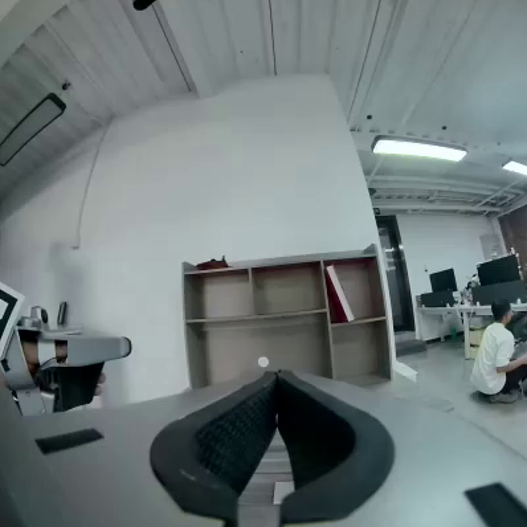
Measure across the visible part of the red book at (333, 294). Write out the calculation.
Physical size ≈ 21.1 cm
Opposite edges: (325, 273), (345, 321)
Size in the image = √((345 − 325)² + (321 − 273)²) = 52 px
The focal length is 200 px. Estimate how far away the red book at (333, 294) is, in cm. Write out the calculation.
Depth = focal length × physical size / size in the image = 200 × 21.1 / 52 = 81.2 cm
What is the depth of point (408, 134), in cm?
190.5
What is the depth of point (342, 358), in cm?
88.8
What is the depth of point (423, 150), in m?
1.613
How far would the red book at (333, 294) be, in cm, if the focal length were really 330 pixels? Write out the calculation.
Depth = focal length × physical size / size in the image = 330 × 21.1 / 52 = 133.9 cm
